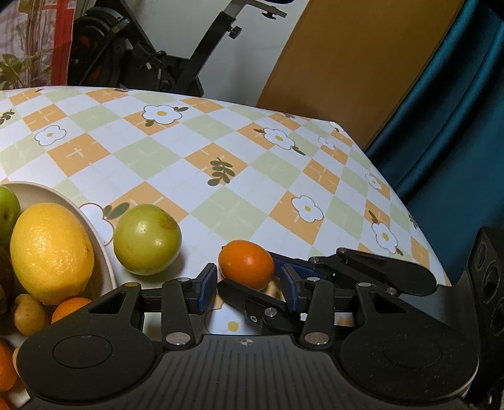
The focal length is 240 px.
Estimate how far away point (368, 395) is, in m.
0.036
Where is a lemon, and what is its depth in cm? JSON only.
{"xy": [51, 252], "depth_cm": 8.8}
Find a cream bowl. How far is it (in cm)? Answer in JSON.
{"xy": [95, 240], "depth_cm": 12.5}
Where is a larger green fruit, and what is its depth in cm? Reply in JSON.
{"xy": [146, 238], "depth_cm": 13.0}
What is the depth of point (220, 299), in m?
0.164
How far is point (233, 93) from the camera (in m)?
1.086
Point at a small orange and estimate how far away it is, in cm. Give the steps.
Pixel: (246, 265)
Edge pixels: (219, 252), (274, 274)
Span in the image = √((274 - 219)² + (274 - 252)²) = 59 px
True span ≈ 4.1 cm
Distance = focal length · true span / span in the image = 240 · 4.1 / 59 = 16.7 cm
